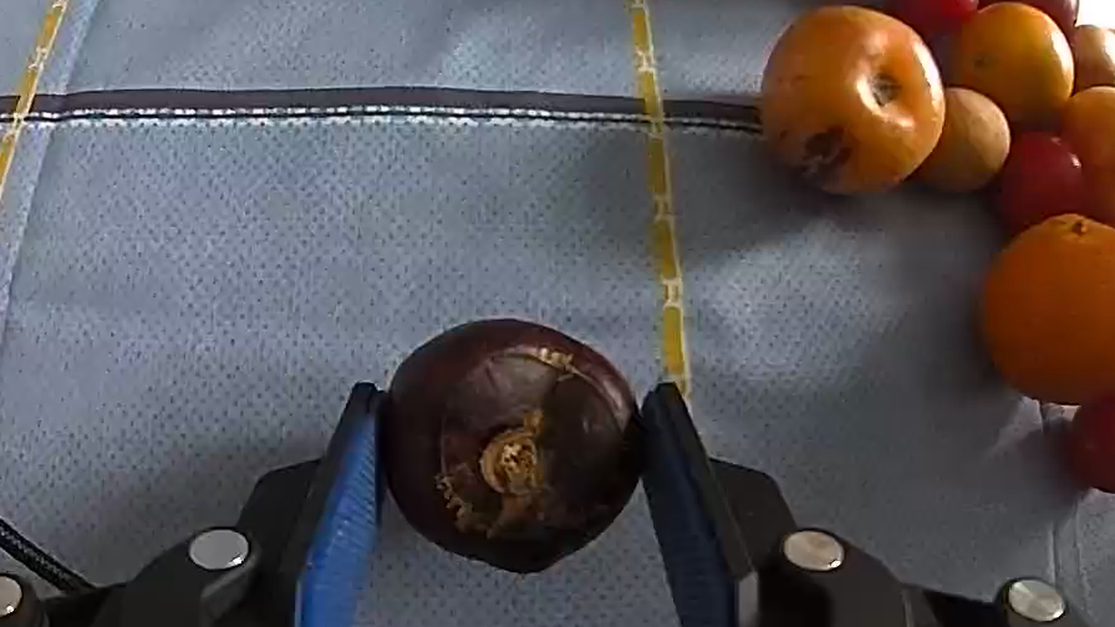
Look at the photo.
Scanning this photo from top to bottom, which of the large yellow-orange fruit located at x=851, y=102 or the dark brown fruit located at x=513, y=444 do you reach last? the dark brown fruit
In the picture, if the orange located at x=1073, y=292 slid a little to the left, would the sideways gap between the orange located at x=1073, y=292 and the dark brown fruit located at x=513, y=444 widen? no
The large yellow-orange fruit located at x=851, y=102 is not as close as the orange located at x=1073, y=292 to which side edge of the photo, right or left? right
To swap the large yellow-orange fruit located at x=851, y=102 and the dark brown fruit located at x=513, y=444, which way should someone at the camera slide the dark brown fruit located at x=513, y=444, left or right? right
